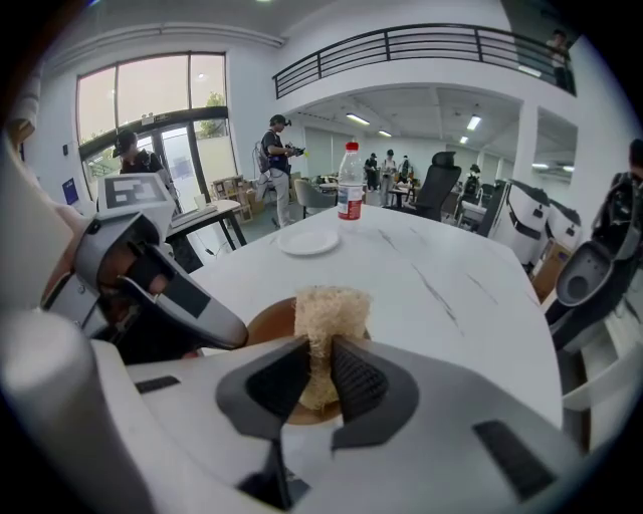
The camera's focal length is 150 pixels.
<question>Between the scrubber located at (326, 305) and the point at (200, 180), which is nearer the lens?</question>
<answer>the scrubber located at (326, 305)</answer>
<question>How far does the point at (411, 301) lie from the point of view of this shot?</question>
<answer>0.21m</answer>
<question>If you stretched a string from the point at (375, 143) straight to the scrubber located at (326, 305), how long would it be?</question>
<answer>6.67m</answer>
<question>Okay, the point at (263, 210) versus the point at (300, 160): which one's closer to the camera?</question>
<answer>the point at (263, 210)</answer>
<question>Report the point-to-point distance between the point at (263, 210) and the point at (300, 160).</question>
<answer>2.08m</answer>
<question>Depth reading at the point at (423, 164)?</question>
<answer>4.18m</answer>
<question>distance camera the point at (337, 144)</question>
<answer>4.55m</answer>
